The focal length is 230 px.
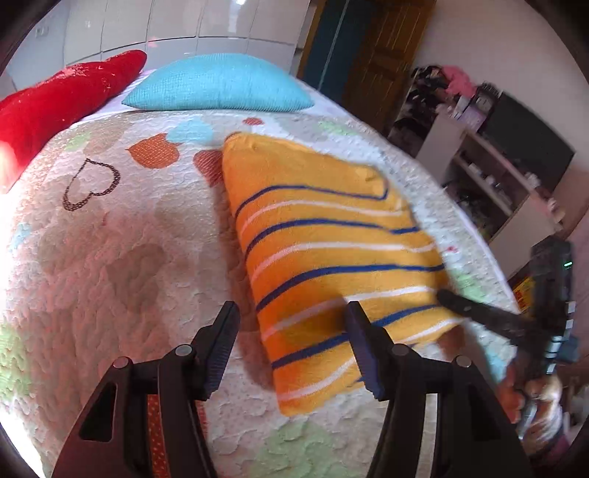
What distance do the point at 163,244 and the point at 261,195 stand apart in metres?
0.11

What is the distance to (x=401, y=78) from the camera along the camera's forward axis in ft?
5.68

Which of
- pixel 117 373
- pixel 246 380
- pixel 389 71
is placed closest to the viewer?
pixel 117 373

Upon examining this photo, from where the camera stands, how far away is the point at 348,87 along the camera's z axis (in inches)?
98.98

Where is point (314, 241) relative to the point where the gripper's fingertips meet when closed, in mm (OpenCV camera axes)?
(16, -38, 26)

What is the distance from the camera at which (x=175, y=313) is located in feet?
0.52

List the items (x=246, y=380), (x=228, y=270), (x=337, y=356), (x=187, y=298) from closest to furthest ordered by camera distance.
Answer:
1. (x=337, y=356)
2. (x=246, y=380)
3. (x=187, y=298)
4. (x=228, y=270)

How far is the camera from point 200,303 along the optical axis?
0.17 m

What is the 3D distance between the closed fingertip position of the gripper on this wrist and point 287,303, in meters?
0.003

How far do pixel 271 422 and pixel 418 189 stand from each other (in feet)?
1.43

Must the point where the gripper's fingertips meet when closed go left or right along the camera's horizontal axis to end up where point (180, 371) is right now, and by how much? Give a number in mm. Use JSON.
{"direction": "left", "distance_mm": 37}

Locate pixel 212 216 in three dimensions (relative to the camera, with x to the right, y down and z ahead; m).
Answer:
(-0.085, -0.033, 0.230)

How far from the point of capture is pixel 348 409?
13.7 centimetres

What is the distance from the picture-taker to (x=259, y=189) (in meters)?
0.19

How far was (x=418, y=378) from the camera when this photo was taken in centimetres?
5.6

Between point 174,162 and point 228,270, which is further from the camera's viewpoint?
point 174,162

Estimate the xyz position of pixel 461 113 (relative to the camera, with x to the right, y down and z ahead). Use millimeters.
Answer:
(1432, -1136, 1268)

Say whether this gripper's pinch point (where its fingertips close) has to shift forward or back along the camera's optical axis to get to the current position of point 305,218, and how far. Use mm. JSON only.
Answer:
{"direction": "forward", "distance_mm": 39}

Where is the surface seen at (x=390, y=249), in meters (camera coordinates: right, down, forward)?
(0.083, 0.003, 0.181)

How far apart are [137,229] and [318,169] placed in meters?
0.20

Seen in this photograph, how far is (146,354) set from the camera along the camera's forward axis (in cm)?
12.9

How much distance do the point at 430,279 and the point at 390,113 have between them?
2.56m

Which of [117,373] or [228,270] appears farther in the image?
[228,270]

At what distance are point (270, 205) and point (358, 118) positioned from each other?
2.94 m

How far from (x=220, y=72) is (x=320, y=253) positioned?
0.46 metres

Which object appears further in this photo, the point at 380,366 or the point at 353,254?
the point at 353,254

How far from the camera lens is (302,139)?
1.273ft
